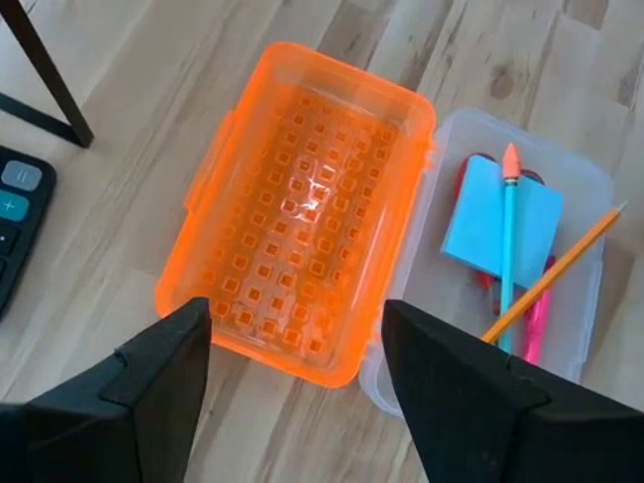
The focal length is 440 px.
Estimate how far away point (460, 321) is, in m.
0.32
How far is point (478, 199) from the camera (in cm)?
30.8
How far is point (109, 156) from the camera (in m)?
0.32
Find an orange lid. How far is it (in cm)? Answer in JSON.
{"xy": [306, 208], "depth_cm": 32.1}
